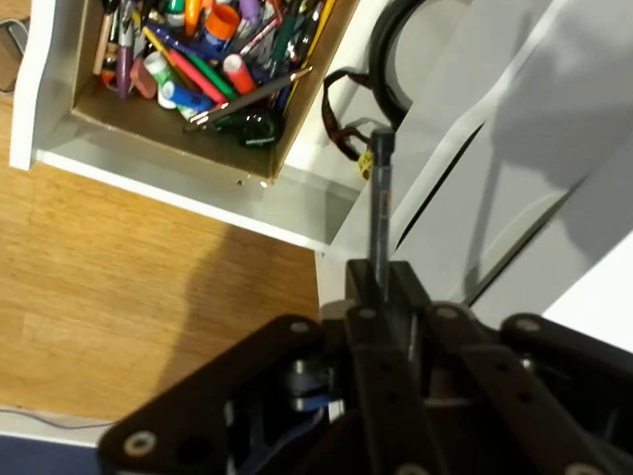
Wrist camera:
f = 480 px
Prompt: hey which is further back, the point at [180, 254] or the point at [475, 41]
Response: The point at [180, 254].

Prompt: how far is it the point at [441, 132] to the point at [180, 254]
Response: About 89.0 cm.

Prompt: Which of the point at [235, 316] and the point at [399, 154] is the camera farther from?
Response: The point at [235, 316].

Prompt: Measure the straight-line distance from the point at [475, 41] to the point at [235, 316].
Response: About 103.5 cm.

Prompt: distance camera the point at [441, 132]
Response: About 34.0 cm.

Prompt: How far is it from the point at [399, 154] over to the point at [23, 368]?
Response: About 136.9 cm.

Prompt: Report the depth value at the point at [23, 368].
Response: About 133.1 cm.

